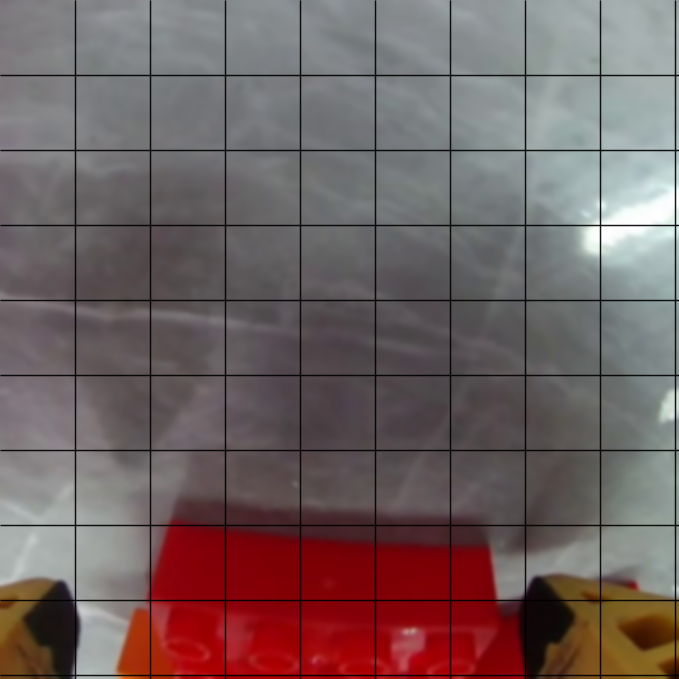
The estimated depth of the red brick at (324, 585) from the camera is nine centimetres.
